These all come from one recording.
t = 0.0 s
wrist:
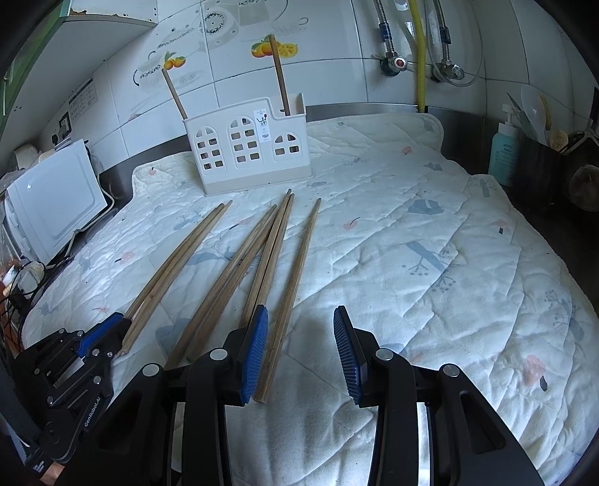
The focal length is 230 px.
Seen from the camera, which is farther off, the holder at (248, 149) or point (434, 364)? The holder at (248, 149)
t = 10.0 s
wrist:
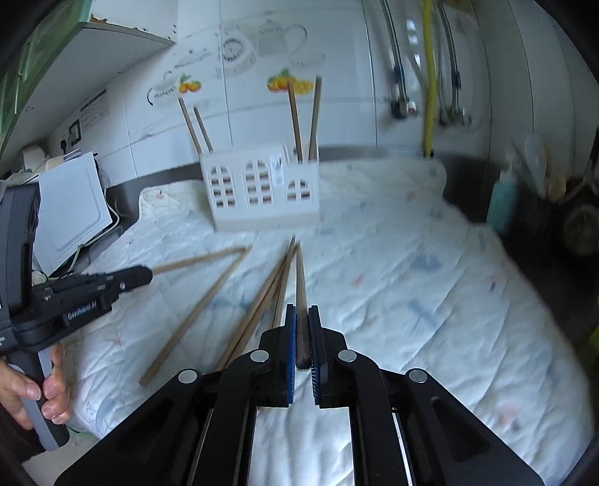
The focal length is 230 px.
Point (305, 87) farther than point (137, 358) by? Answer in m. Roughly 0.232 m
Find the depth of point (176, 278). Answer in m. Roughly 0.285 m
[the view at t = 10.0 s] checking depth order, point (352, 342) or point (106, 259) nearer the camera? Point (352, 342)
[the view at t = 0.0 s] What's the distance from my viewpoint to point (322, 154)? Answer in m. Roughly 0.451 m
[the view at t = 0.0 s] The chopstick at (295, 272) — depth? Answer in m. Roughly 0.181 m
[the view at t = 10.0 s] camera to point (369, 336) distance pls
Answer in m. Roughly 0.187 m
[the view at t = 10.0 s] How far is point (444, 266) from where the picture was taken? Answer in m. Roughly 0.253 m
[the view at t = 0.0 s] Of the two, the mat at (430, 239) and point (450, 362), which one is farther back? The mat at (430, 239)
